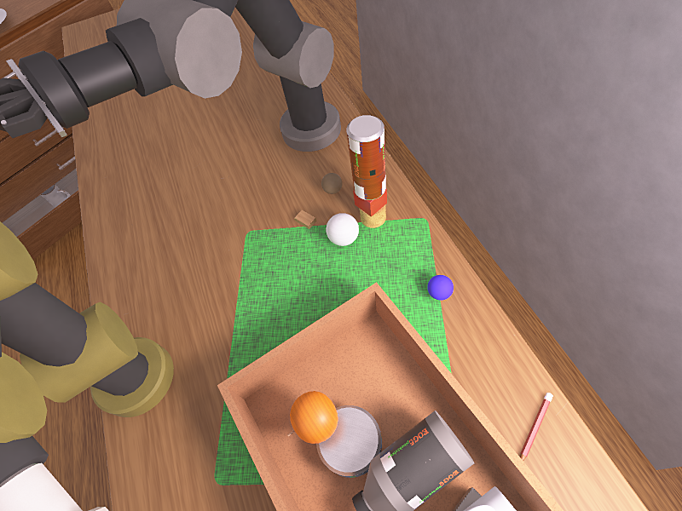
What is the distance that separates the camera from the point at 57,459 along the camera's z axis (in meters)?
1.200

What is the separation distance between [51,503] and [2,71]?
145.9 centimetres

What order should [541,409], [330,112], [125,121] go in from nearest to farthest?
[541,409] → [330,112] → [125,121]

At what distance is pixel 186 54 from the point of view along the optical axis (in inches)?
17.86

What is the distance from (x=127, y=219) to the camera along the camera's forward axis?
0.822 m

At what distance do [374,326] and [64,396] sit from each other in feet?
1.370

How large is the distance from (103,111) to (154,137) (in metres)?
0.192

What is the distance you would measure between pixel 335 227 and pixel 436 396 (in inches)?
11.98

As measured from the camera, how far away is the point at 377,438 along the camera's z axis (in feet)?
1.734

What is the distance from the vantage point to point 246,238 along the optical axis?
0.765m

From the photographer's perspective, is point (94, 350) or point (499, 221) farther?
point (499, 221)

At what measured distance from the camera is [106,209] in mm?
843

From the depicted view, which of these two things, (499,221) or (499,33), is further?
(499,221)

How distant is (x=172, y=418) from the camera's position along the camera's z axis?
60.8 centimetres

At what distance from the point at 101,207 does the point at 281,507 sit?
68.7 centimetres

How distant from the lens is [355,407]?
553 millimetres

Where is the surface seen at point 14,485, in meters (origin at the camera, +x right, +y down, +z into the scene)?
(-0.257, 0.181, 0.324)

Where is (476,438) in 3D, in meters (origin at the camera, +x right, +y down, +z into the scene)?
(0.179, 0.240, 0.543)

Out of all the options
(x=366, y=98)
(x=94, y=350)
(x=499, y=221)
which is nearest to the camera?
(x=94, y=350)

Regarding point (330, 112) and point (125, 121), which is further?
point (125, 121)

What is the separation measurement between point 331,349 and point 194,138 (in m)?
0.591

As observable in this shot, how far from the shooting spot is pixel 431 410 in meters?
0.572

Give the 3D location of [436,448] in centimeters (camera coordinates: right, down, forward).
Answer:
(10.7, 21.5, 46.1)
